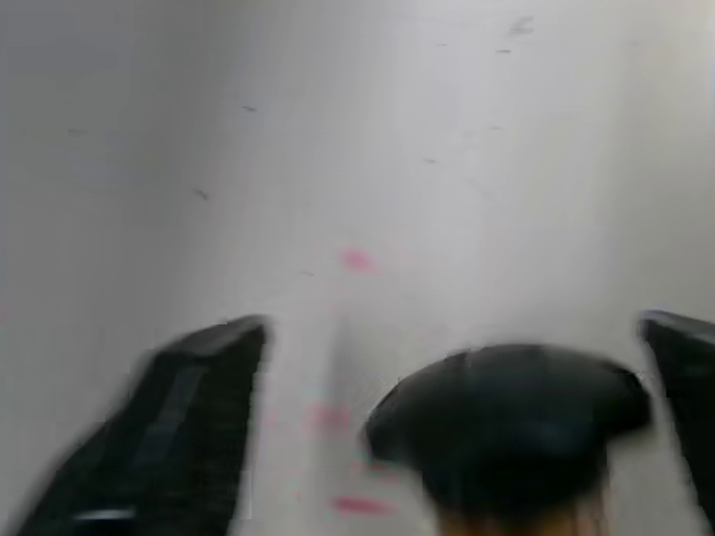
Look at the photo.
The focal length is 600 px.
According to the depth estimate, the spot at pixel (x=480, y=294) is 14.1 centimeters from the camera.
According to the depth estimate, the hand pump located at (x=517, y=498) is 8.0 centimeters from the camera.
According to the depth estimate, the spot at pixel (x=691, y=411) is 8.2 centimeters from the camera.
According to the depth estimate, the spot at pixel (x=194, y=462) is 6.9 centimeters from the camera.
